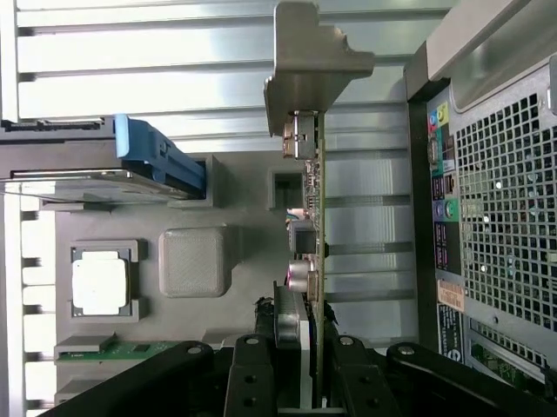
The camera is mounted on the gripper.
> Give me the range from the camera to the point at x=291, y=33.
88 millimetres
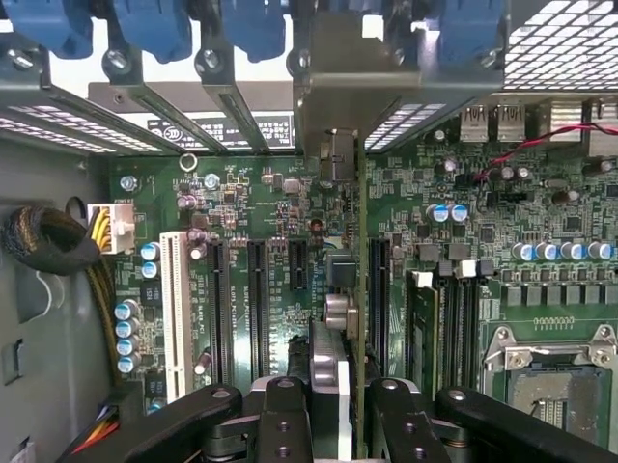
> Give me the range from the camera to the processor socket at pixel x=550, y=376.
201 millimetres
